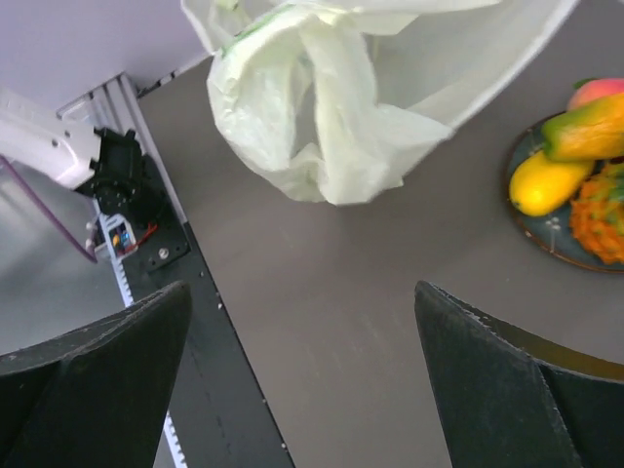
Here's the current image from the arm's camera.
### closer one? point (163, 181) / point (423, 377)
Tell me briefly.
Point (423, 377) is closest.

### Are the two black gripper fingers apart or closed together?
Apart

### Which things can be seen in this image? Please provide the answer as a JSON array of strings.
["white plastic bag", "dark round plate", "yellow fruit", "bumpy orange item", "pinkish-red fruit", "grey table surface", "black gripper fingers", "white and black robotic equipment", "metal rail"]

### What's the distance to point (303, 213) from the camera position? Round it. Tell me briefly.
Roughly 53 centimeters.

### I need to know which is nearer the camera, the small round plate near (551, 232) or point (187, 87). Tell me briefly.
Going with the small round plate near (551, 232).

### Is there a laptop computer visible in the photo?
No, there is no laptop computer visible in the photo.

